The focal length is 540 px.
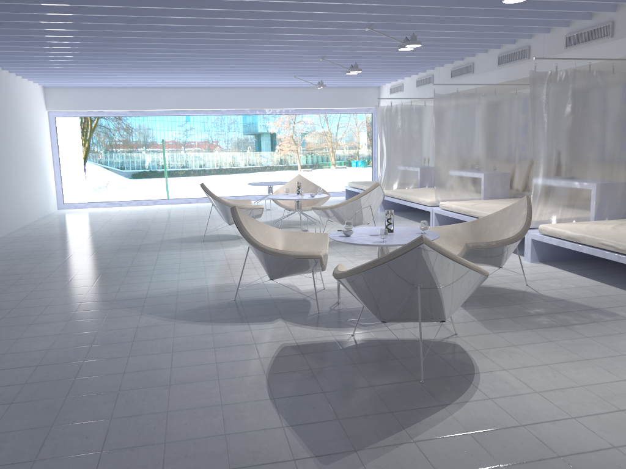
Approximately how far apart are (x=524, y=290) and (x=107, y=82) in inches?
346

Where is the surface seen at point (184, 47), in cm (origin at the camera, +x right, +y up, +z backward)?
(-163, 238, -690)

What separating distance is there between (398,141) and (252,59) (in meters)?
2.99

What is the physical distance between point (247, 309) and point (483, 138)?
4.86 metres

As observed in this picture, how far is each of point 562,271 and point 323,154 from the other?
9.51 meters

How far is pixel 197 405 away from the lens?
2.59 meters

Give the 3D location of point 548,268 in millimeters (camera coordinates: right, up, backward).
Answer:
(2232, -322, -5149)

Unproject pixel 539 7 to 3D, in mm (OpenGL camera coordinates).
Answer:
(2197, 2209, -5259)

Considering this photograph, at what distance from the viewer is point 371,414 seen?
246 cm

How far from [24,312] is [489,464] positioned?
3.57m

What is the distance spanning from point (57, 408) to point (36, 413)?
0.29 ft

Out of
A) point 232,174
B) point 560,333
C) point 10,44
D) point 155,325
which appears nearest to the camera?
point 560,333

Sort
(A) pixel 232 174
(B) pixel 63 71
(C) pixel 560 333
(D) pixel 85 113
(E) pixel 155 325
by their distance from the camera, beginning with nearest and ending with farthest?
1. (C) pixel 560 333
2. (E) pixel 155 325
3. (B) pixel 63 71
4. (D) pixel 85 113
5. (A) pixel 232 174

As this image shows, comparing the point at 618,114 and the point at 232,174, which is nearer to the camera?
the point at 618,114

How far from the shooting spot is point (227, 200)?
753 cm

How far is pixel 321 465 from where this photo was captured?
2081 mm

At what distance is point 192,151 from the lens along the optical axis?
13260 mm

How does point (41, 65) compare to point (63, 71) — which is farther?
point (63, 71)

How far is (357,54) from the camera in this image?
775 centimetres

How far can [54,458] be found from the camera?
2.17 meters

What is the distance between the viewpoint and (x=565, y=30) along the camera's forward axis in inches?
244

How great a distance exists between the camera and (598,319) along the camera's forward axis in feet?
12.1
